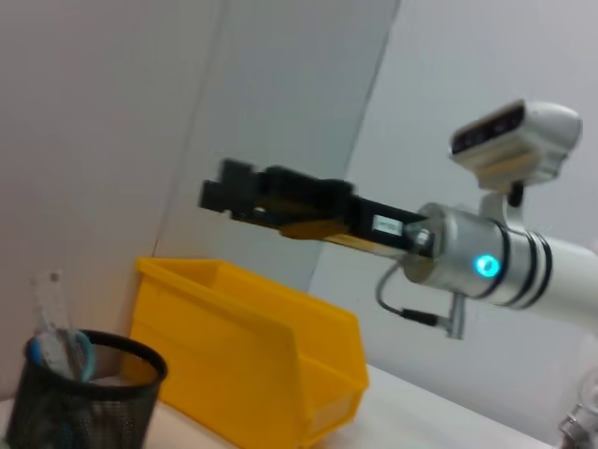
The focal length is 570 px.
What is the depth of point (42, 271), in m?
0.463
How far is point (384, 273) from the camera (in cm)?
88.8
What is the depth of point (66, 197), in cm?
46.2
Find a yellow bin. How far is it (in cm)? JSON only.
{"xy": [266, 360], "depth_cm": 47.5}
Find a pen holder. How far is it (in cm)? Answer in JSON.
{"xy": [105, 412], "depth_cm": 31.0}
